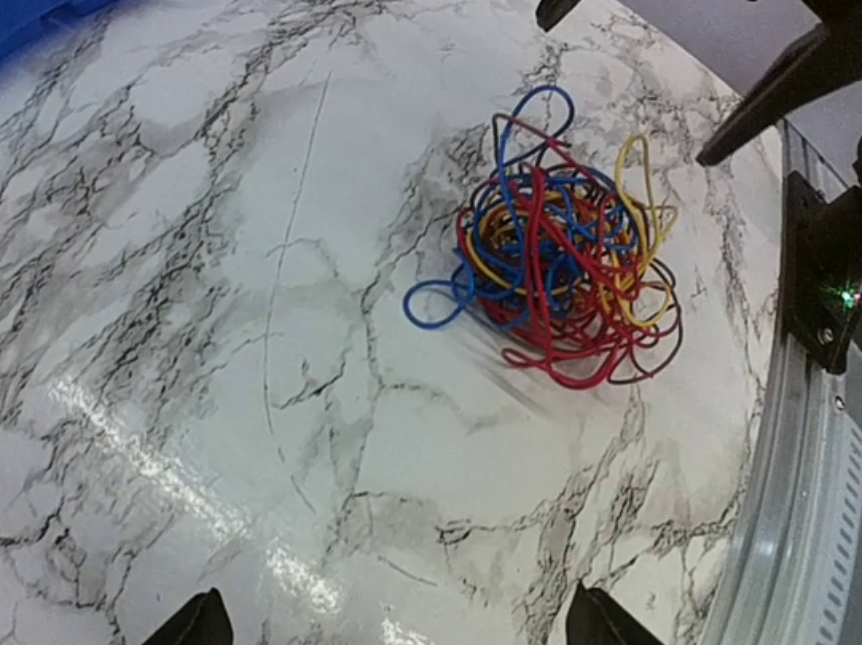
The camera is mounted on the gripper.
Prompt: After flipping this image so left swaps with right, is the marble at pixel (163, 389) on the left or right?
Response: Right.

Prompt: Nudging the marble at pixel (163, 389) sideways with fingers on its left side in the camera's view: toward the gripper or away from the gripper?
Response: Toward the gripper.

